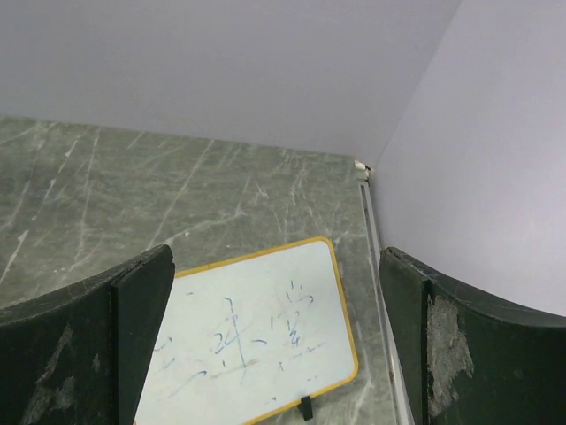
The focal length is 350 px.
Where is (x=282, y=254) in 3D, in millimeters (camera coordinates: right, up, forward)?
(-10, -60, 473)

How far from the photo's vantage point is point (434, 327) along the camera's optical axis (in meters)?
0.092

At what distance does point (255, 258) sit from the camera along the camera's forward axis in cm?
46.0

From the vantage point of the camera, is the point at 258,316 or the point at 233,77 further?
the point at 233,77

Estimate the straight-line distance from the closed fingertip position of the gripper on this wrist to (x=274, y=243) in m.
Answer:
0.495

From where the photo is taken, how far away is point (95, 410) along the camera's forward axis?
0.296 feet

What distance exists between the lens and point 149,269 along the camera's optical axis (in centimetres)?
12.4

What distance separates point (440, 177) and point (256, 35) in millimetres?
383

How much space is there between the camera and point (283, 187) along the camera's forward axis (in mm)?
726

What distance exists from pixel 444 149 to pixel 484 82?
0.362 ft

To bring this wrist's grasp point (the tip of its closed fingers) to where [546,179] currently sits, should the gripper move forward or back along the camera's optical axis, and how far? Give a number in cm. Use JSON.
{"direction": "forward", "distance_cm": 19.3}

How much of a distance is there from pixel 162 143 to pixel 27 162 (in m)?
0.249

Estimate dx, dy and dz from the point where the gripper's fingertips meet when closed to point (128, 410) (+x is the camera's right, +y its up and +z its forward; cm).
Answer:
(-4.8, -4.6, -4.1)

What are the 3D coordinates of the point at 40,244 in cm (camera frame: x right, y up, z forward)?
(-41.0, -5.7, 56.6)

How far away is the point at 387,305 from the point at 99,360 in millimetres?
99

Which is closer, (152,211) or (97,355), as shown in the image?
(97,355)

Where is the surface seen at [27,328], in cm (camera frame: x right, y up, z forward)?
(-5.1, -2.3, 6.7)

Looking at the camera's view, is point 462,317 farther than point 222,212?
No

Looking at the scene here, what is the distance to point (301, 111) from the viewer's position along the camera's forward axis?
2.333ft

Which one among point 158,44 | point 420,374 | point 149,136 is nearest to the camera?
point 420,374

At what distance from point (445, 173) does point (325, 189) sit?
0.888ft

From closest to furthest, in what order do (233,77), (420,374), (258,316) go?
1. (420,374)
2. (258,316)
3. (233,77)

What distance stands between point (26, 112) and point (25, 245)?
1.077 feet

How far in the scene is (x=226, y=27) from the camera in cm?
57.4

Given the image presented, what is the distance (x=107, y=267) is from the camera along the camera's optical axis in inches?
22.13

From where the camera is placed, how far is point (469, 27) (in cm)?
50.1

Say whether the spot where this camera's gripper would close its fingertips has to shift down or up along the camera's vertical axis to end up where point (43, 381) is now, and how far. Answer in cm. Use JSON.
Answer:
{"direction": "down", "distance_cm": 1.9}
